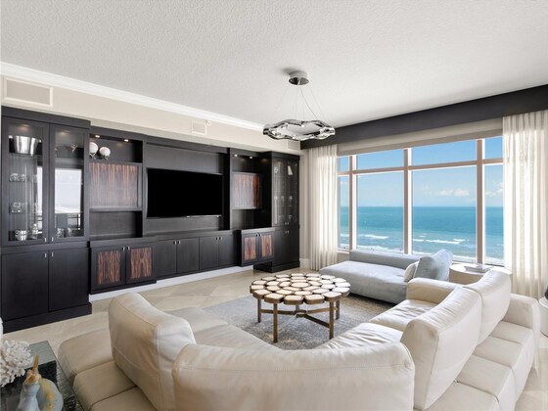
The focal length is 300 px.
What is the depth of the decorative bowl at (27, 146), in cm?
341.4
